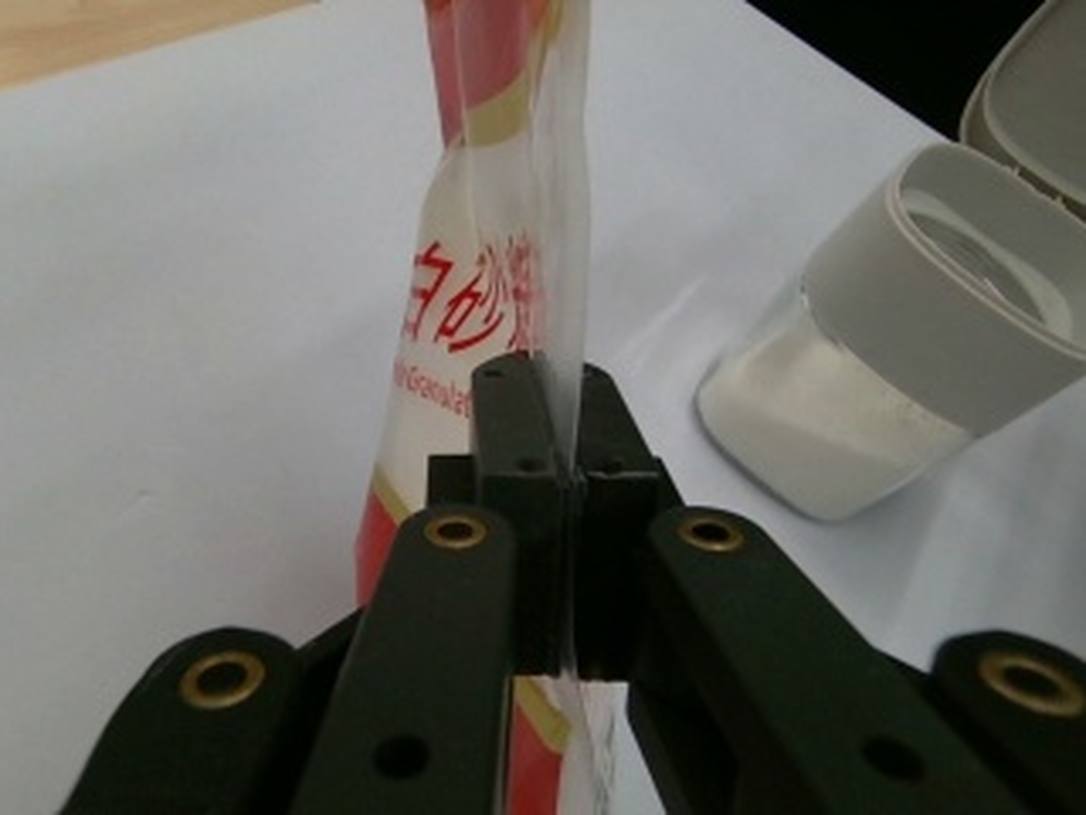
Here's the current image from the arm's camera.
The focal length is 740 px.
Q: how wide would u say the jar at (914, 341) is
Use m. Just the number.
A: 0.070
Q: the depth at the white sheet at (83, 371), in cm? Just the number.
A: 21.5
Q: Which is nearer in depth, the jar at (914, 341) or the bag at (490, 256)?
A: bag
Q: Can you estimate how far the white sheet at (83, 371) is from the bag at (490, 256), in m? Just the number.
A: 0.139
